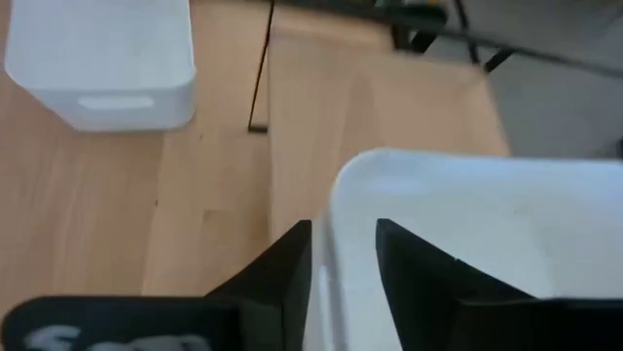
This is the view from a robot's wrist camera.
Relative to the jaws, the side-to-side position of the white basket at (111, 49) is 0.231 meters left.
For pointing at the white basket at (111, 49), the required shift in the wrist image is up.
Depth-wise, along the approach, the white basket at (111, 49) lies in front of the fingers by 0.273 meters.
